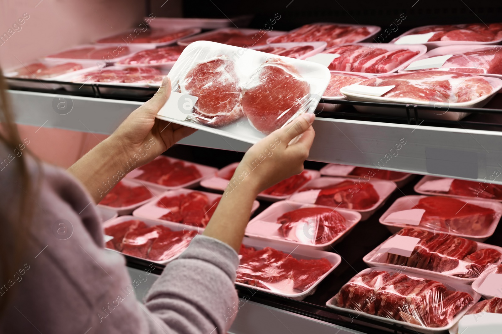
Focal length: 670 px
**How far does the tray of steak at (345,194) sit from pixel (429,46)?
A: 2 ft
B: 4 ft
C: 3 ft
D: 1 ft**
D: 1 ft

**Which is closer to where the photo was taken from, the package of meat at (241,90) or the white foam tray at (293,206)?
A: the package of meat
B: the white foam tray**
A: the package of meat

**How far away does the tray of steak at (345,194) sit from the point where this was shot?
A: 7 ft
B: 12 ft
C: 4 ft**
C: 4 ft

